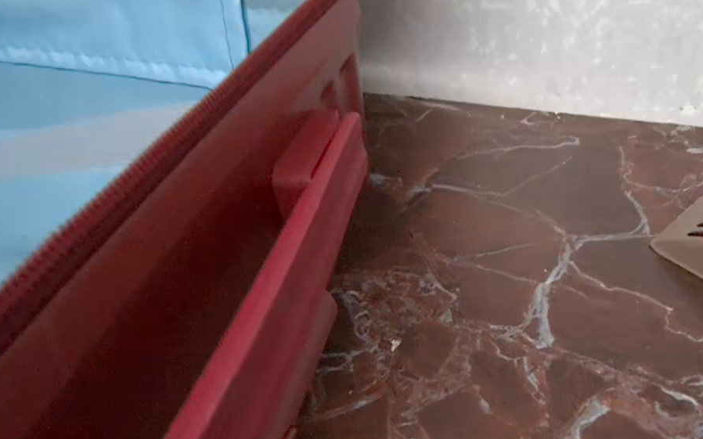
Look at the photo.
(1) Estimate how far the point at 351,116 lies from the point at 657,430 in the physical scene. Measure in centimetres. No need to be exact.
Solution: about 17 centimetres
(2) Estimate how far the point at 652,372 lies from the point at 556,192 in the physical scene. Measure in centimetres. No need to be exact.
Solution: about 14 centimetres
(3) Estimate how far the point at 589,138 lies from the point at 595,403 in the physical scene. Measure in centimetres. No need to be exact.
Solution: about 22 centimetres
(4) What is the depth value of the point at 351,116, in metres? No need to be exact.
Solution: about 0.21 metres
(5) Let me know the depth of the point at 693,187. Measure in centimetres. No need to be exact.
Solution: about 31 centimetres
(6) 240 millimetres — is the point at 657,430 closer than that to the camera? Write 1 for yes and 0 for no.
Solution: 1
